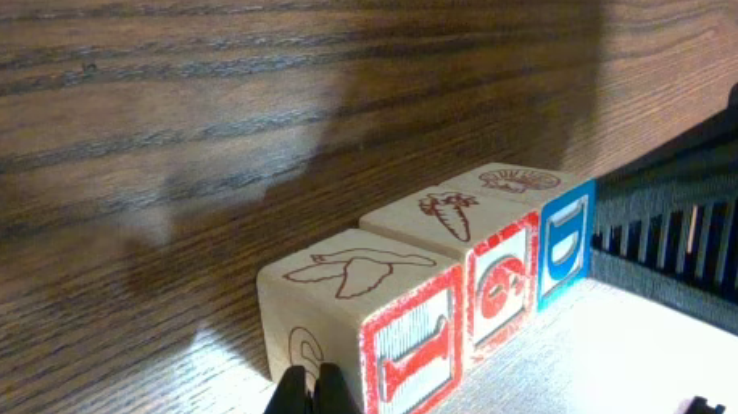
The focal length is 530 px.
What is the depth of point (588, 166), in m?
0.211
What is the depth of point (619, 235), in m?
0.155
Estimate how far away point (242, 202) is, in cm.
10.4
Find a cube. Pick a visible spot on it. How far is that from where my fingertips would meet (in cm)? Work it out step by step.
Where the fingertips would meet: at (312, 392), depth ~ 9.5 cm
Cube: at (360, 297), depth ~ 9.5 cm
Forward = object depth - fingertip depth = 9.5 - 9.5 = 0.0 cm
Right of the fingertips ~ 0.9 cm
Down from the fingertips ~ -1.7 cm
Distance = sqrt(forward**2 + right**2 + down**2) = sqrt(0.0**2 + 0.9**2 + (-1.7)**2) = 1.9 cm
